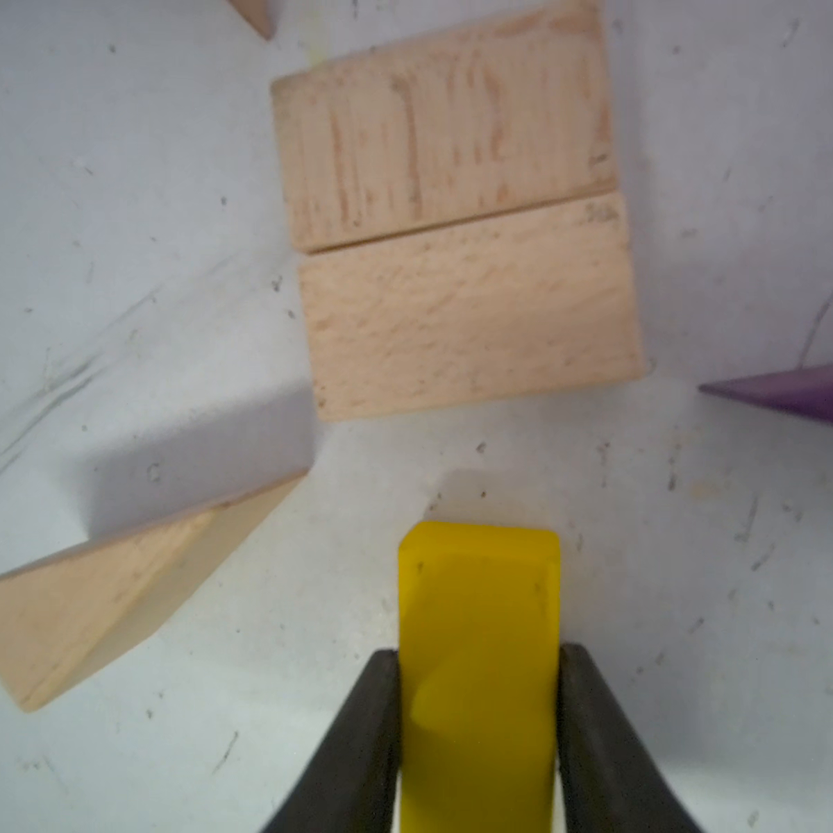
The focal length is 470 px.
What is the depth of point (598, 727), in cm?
7.1
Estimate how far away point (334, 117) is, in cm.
8.4
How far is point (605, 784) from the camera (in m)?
0.062
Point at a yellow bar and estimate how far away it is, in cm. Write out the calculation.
Pixel: (480, 577)
Edges: (401, 677), (556, 677)
Size in pixels = 556 − 401 = 155 px
Actual size ≈ 2.8 cm
Depth = focal length × actual size / size in pixels = 470 × 2.8 / 155 = 8.5 cm
